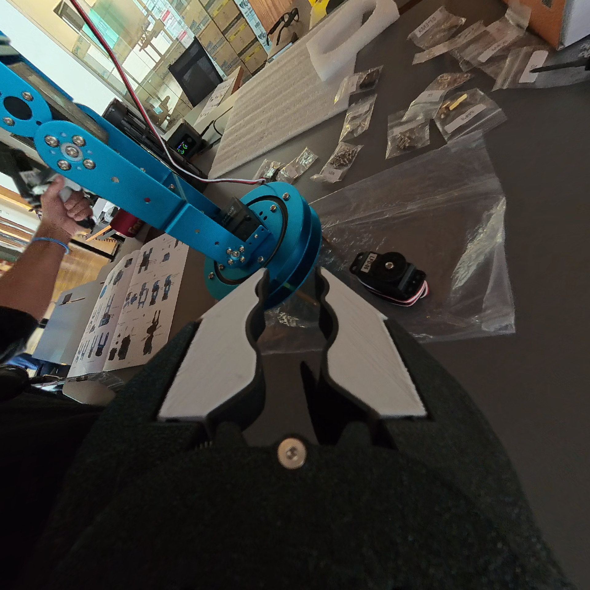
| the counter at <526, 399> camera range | 5.5 inches |
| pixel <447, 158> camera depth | 8.6 inches |
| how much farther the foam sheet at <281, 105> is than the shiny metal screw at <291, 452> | 15.1 inches |
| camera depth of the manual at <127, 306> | 20.3 inches |
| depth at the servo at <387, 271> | 6.5 inches |
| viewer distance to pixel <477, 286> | 6.8 inches |
